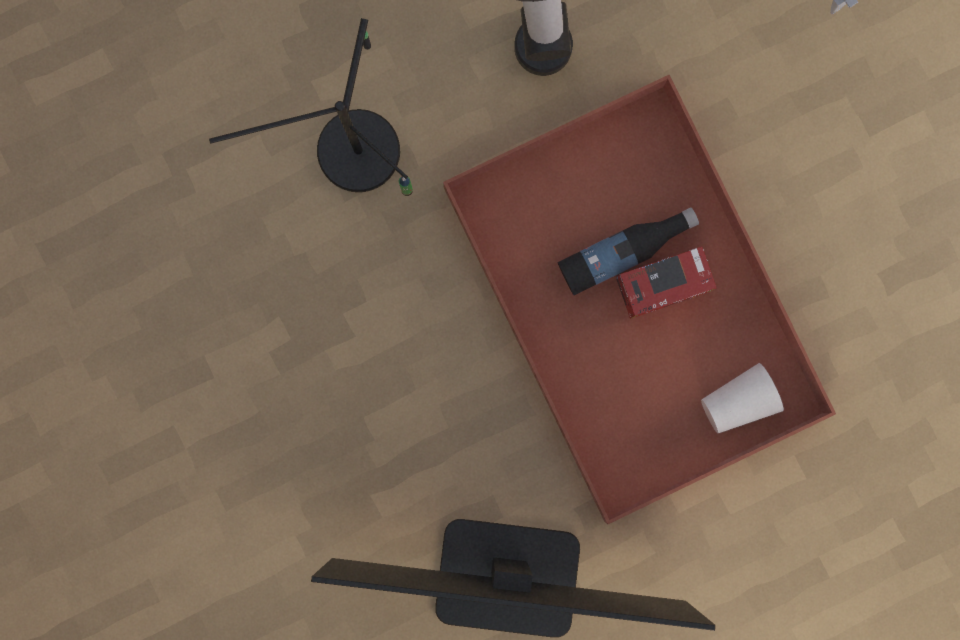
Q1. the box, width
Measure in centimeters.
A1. 7 centimetres.

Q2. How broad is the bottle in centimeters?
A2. 6 centimetres.

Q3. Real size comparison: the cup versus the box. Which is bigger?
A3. The box.

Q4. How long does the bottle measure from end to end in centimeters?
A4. 23 centimetres.

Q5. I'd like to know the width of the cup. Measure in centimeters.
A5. 7 centimetres.

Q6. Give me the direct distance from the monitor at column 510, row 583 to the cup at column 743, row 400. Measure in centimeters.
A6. 50 centimetres.

